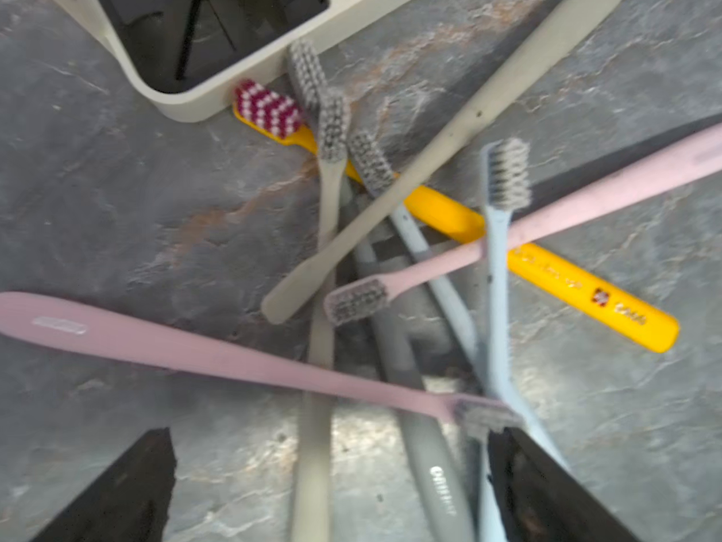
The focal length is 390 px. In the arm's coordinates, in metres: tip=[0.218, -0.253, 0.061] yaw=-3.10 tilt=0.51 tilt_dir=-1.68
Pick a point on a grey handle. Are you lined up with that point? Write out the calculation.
Grey handle: at (436, 479)
Spot straight below the gripper: (315, 390)
Gap right in the picture: about 0.045 m
Gap up in the picture: about -0.033 m
Picture right, in the arm's axes = (cos(yaw), sin(yaw)) = (cos(-3.10), sin(-3.10)) = (-0.999, -0.042)
Picture up, in the arm's axes = (-sin(yaw), cos(yaw)) = (0.042, -0.999)
Move = gap right * picture right + gap up * picture up = 0.045 * (-0.999, -0.042) + (-0.033) * (0.042, -0.999) = (-0.046, 0.031) m
Goal = tip + move = (0.218, -0.253) + (-0.046, 0.031) = (0.172, -0.222) m
Distance to move = sqrt((-0.046)^2 + 0.031^2) = 0.055 m
Lined up (within 0.02 m)? 0.055 >= 0.02, so no
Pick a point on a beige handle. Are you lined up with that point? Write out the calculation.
Beige handle: at (311, 491)
Spot straight below the gripper: (315, 390)
Gap right in the picture: about -0.001 m
Gap up in the picture: about -0.036 m
Picture right, in the arm's axes = (cos(yaw), sin(yaw)) = (cos(-3.10), sin(-3.10)) = (-0.999, -0.042)
Picture up, in the arm's axes = (-sin(yaw), cos(yaw)) = (0.042, -0.999)
Move = gap right * picture right + gap up * picture up = -0.001 * (-0.999, -0.042) + (-0.036) * (0.042, -0.999) = (-0.001, 0.036) m
Goal = tip + move = (0.218, -0.253) + (-0.001, 0.036) = (0.217, -0.217) m
Distance to move = sqrt((-0.001)^2 + 0.036^2) = 0.036 m
Lined up (within 0.02 m)? 0.036 >= 0.02, so no
